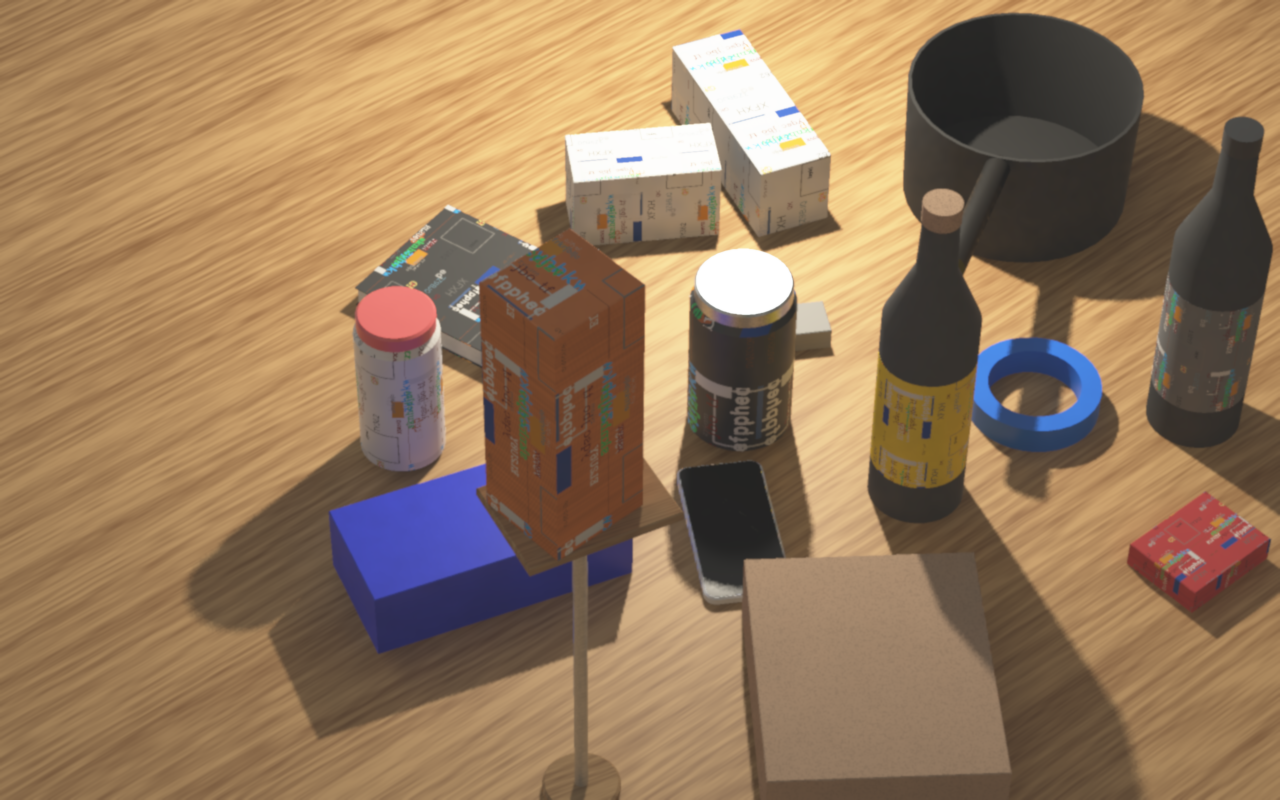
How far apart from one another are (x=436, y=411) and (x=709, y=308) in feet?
0.76

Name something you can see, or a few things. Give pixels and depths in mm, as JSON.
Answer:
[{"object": "box", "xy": [643, 184], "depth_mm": 2727}, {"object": "bottle", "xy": [926, 376], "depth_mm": 2427}]

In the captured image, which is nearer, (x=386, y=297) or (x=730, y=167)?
(x=386, y=297)

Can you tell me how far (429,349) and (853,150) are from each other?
1.772 ft

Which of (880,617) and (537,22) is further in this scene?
(537,22)

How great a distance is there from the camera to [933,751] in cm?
229.9

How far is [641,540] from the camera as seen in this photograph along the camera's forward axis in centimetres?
252.4

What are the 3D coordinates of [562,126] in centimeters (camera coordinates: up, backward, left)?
(24.3, -288.0, 6.9)

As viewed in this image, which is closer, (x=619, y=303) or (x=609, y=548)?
(x=619, y=303)

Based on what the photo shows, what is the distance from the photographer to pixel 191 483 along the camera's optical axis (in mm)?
2564

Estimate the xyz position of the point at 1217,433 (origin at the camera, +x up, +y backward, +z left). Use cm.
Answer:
(-2.7, -259.4, -46.3)

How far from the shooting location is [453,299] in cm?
268.9

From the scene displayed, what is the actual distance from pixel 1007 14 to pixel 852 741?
0.79 metres

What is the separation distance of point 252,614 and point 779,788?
44.8cm

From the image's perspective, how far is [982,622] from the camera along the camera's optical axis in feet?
7.83

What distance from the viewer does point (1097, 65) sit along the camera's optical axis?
2.81 m

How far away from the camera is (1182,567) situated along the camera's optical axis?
2477 mm

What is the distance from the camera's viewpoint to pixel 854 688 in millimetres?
2340
